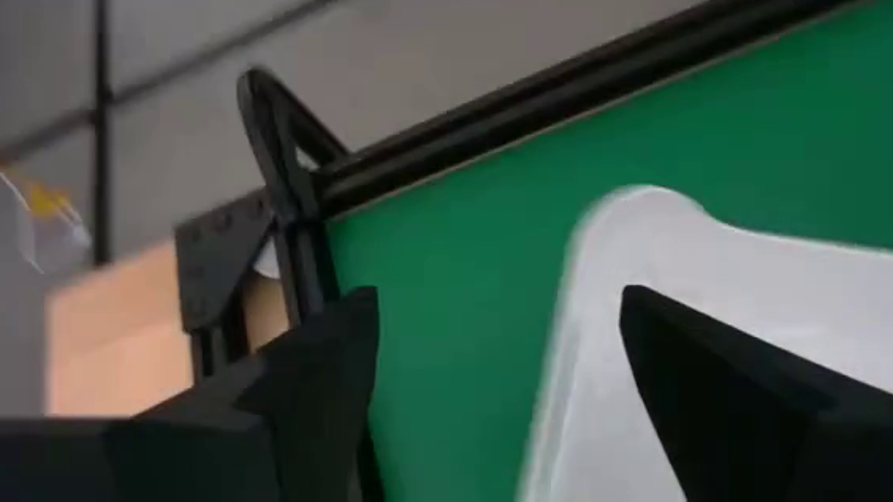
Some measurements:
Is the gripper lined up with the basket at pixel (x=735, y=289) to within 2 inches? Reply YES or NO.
NO.
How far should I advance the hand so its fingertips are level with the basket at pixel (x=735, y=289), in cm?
About 8.4 centimeters.
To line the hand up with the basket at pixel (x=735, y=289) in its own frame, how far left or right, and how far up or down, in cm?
Right by 10.1 centimeters; down by 3.8 centimeters.
